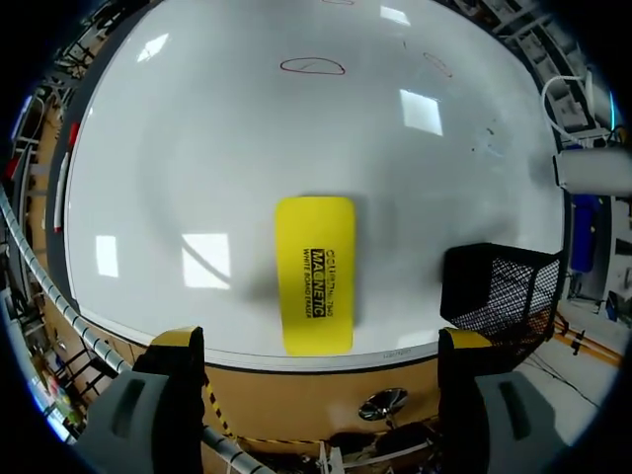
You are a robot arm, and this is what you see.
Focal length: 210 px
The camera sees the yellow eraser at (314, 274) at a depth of 0.13 m.
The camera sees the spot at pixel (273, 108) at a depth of 0.14 m.
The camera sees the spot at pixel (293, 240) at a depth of 0.13 m.
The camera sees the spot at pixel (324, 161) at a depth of 0.15 m.
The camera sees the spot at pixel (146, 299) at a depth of 0.14 m.
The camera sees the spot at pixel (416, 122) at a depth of 0.15 m.
